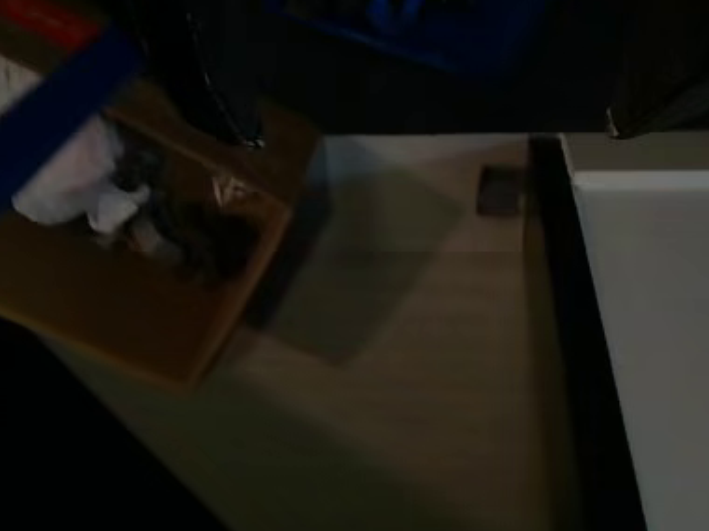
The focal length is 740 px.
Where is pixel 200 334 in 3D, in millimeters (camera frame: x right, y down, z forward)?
(-167, 74, 816)

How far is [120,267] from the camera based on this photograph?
0.819 m

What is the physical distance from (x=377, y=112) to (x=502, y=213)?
0.171 metres

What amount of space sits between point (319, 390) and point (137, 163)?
384 mm

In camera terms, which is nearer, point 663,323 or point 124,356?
point 663,323

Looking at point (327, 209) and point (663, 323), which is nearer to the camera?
point (663, 323)

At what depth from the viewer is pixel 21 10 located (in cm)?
63.3

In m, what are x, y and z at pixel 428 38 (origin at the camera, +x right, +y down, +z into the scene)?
(0.068, -0.211, 0.679)

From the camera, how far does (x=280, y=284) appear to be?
2.946 ft

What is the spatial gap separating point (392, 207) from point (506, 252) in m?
0.136

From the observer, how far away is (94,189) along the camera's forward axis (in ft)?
2.300

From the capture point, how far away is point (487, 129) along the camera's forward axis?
0.754m

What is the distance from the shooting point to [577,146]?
0.727m

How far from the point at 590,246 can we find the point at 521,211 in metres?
0.187

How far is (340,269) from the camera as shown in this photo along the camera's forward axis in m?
0.873

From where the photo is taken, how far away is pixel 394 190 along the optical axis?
809 millimetres

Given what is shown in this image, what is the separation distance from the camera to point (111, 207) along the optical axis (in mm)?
752

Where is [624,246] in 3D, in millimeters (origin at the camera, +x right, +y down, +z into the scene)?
(219, -16, 604)

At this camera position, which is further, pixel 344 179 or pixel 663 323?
pixel 344 179

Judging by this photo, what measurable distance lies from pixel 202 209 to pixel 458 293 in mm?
305

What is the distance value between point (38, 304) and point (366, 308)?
1.185 ft
